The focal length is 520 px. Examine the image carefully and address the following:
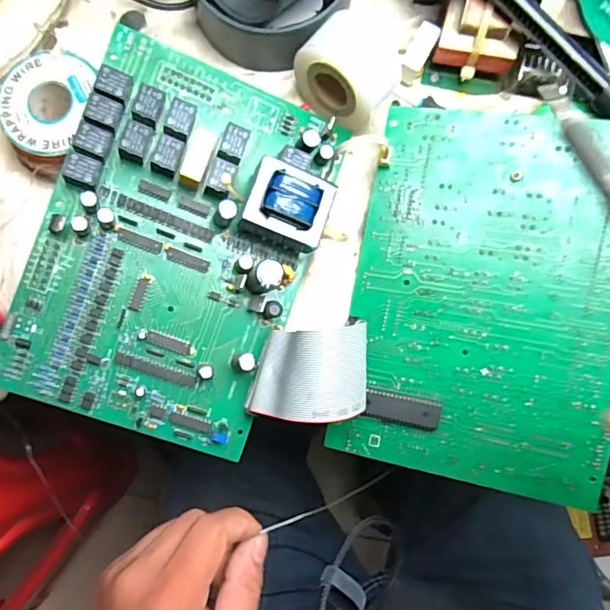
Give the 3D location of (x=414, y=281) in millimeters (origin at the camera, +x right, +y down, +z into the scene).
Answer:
(67, -13, 332)

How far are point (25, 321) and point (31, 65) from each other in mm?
161

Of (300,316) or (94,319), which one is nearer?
(94,319)

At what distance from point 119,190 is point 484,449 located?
271mm

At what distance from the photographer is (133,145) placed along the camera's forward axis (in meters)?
0.302

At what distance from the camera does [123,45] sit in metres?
0.317

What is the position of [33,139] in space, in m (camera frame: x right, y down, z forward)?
(-0.166, -0.100, 0.312)

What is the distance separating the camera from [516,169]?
32.1 cm

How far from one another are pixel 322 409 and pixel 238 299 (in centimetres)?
9.2

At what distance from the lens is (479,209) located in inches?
12.80

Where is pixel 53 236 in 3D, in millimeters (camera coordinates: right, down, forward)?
(-149, -40, 299)

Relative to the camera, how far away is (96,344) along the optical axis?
0.990ft

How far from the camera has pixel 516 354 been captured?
31.8 cm

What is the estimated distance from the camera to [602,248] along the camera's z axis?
1.024 feet

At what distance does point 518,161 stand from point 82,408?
294 millimetres

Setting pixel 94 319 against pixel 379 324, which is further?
pixel 379 324

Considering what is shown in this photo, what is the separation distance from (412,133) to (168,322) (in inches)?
7.43

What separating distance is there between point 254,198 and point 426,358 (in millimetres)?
143

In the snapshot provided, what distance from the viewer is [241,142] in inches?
12.62

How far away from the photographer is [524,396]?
317 millimetres

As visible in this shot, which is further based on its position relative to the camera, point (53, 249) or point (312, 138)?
point (312, 138)
